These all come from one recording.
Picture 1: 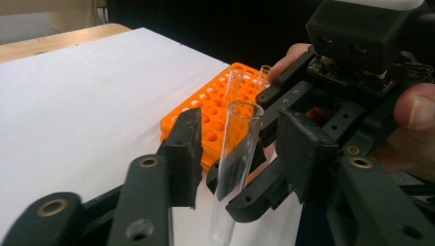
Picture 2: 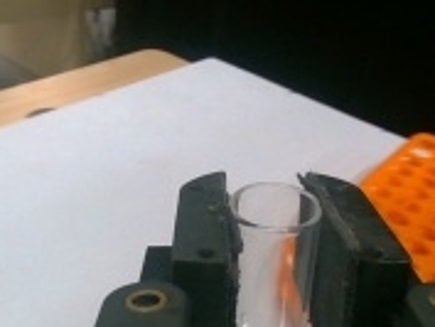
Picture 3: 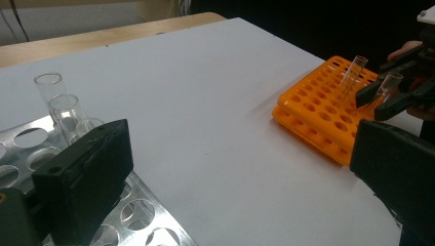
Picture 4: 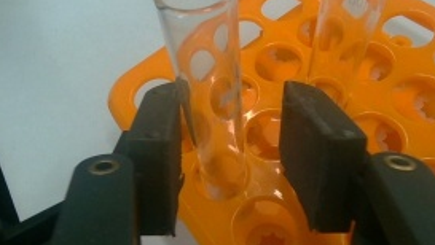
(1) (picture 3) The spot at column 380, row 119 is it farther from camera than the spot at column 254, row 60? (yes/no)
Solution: no
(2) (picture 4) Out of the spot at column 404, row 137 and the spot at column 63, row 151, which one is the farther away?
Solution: spot at column 63, row 151
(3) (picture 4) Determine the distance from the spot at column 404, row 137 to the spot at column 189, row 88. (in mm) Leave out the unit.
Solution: 76
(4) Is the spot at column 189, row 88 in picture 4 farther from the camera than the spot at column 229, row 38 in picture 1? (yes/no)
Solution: no
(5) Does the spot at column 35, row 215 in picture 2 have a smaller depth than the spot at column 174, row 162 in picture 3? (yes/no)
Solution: no
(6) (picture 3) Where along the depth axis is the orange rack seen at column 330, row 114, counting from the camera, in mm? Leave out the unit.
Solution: 288
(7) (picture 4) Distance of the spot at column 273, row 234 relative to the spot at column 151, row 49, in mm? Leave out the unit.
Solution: 150
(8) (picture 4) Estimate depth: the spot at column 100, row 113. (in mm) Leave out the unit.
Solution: 199
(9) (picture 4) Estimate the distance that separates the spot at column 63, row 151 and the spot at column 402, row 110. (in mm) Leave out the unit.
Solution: 166
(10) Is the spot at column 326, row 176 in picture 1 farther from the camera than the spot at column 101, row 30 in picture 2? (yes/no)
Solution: no
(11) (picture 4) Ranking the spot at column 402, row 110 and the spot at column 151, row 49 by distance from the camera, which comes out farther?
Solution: spot at column 151, row 49
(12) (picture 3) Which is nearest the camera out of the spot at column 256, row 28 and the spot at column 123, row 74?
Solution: spot at column 123, row 74
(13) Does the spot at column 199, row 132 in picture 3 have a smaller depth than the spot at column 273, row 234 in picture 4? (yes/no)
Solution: no
